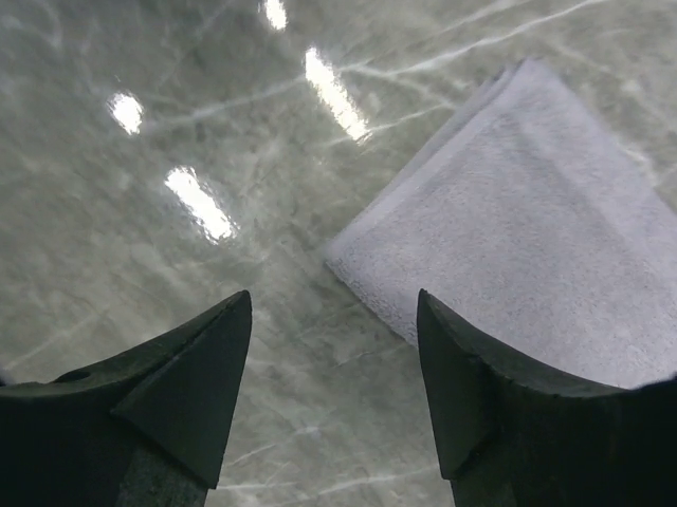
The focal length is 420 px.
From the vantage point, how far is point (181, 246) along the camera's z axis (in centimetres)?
19.3

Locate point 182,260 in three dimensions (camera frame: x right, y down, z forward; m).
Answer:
(-0.077, 0.004, 0.194)

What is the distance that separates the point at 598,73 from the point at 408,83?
90 millimetres

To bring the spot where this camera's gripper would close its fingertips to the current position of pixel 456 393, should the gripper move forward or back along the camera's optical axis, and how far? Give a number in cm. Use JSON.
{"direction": "back", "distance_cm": 5.4}

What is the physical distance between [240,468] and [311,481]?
0.122 ft

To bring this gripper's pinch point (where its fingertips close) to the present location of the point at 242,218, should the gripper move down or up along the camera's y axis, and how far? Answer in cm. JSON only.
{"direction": "up", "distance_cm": 3.4}

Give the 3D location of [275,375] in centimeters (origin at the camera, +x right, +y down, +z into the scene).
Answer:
(-3.5, 6.1, 20.6)

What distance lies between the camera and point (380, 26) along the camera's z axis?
0.183m

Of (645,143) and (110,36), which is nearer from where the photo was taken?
(110,36)

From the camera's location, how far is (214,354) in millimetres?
110

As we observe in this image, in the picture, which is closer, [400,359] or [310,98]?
[310,98]

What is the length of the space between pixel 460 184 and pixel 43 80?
0.626 ft

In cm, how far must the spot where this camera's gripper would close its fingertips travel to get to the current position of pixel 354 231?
5.6

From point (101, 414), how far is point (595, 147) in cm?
21.9

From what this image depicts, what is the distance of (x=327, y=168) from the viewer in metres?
0.192

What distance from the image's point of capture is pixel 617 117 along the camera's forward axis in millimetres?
196

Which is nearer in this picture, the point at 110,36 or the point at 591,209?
the point at 110,36

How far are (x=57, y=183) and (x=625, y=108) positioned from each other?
26.6 centimetres

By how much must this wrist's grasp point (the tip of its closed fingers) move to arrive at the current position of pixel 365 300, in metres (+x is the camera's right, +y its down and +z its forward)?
(0.014, 0.005, 0.053)

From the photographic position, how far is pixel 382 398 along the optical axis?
21.1 cm

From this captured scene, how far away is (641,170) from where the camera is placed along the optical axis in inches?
7.89

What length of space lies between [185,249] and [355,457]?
13.6cm

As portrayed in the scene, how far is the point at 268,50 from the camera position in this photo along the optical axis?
0.182 metres

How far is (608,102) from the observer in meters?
0.194

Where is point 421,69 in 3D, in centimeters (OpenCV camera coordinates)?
(3.4, -8.2, 18.7)
